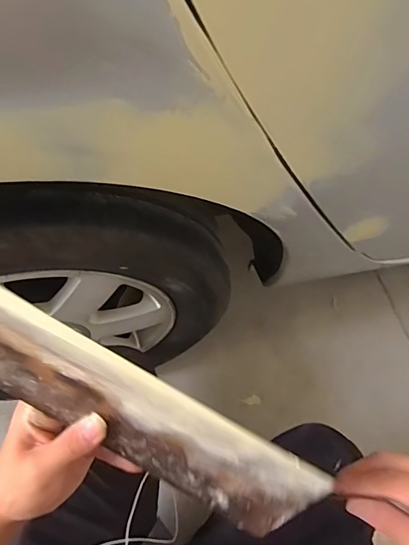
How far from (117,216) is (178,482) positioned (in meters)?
0.276

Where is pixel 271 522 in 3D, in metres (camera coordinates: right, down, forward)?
(0.047, 0.182, 0.339)

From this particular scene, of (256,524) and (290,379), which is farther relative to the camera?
(290,379)

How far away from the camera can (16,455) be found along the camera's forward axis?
1.047 ft

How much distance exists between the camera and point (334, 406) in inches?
38.84

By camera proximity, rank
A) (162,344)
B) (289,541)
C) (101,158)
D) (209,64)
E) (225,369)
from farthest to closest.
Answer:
1. (225,369)
2. (162,344)
3. (289,541)
4. (101,158)
5. (209,64)

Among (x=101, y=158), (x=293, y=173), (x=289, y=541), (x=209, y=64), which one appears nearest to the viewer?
(x=209, y=64)

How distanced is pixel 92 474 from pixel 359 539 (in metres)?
0.340

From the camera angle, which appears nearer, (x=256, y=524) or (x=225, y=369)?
(x=256, y=524)

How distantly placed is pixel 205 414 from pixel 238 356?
0.678 meters

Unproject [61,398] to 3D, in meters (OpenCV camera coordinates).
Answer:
(-0.101, 0.089, 0.312)

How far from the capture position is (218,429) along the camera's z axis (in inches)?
11.76

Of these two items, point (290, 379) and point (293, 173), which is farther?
point (290, 379)

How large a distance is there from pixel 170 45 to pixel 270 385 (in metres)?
0.795

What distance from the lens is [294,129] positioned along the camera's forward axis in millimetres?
369

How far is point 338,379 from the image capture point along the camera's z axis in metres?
1.004

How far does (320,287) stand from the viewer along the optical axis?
3.501 ft

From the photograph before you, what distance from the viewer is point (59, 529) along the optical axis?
502 millimetres

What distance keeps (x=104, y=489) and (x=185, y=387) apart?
407 mm

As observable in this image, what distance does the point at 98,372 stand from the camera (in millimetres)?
291

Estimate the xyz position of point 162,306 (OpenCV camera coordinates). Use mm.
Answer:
(-65, 52, 680)

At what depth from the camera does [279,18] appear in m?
0.289

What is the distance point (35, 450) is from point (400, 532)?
0.882 feet
